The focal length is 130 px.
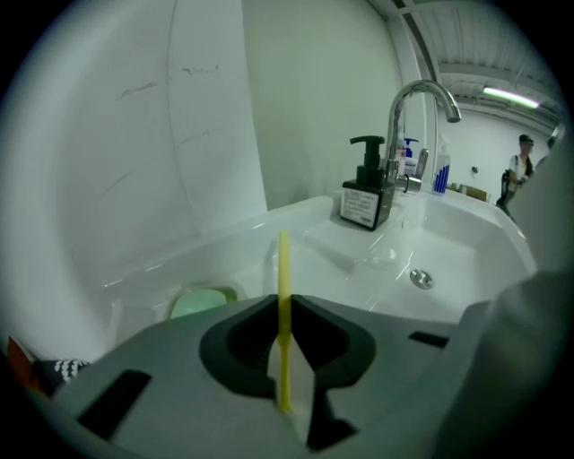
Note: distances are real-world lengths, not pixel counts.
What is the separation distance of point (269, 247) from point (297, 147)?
0.34 metres

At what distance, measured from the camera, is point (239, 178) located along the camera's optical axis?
15.9 cm

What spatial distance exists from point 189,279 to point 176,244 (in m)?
0.05

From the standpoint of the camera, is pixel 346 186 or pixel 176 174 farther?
pixel 346 186

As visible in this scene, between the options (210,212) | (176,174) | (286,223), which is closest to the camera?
(176,174)

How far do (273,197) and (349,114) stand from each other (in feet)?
1.62

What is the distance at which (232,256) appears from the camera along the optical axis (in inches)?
6.03

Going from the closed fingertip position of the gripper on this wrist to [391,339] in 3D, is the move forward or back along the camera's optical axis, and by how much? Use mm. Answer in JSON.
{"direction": "back", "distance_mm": 71}

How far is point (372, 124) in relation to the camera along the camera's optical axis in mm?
539

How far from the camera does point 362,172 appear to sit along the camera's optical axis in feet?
0.58

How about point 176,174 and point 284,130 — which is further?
point 284,130

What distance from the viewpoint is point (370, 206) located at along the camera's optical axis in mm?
175

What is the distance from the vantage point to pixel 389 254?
15.9cm

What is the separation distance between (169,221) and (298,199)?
0.36 meters

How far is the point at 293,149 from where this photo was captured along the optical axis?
0.36 meters

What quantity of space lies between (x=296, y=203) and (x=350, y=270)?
0.13 metres

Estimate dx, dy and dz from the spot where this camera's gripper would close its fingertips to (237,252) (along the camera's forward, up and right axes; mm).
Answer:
(46, 27, -64)

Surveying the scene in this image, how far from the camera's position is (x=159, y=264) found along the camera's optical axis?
0.388 feet

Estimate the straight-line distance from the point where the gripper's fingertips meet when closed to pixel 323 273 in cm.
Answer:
4.5

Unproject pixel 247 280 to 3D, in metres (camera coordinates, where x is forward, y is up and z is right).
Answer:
(0.142, -0.055, -0.041)

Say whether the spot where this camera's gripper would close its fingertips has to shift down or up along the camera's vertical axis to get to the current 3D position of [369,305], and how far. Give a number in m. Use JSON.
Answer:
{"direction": "down", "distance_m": 0.022}

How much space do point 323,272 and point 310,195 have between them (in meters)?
0.36

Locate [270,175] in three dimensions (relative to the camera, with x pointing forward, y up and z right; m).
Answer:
(0.353, 0.150, -0.038)

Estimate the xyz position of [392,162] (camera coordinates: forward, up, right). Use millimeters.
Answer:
(220, 140, 223)

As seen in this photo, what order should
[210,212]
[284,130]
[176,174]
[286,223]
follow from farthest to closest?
[284,130] > [286,223] > [210,212] > [176,174]

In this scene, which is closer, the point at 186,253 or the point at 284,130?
the point at 186,253

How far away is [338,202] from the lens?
0.23m
